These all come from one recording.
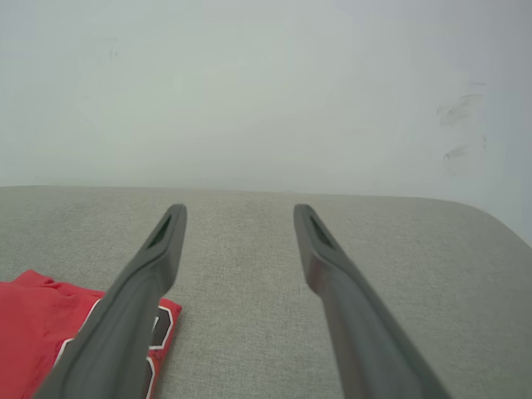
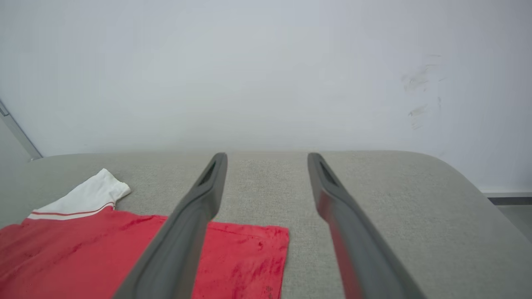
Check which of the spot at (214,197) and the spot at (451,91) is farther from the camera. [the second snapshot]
The spot at (451,91) is further.
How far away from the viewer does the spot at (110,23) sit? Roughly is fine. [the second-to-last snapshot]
About 54 cm.
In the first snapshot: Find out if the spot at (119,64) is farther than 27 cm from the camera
yes
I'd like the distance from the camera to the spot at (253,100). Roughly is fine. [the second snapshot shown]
The spot at (253,100) sits about 59 cm away.
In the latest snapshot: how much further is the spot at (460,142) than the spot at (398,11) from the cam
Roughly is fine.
Something like 14 cm.
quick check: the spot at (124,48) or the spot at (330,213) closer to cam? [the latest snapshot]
The spot at (330,213) is nearer the lens.
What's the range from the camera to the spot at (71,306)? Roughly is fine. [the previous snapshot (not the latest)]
Approximately 24 cm.
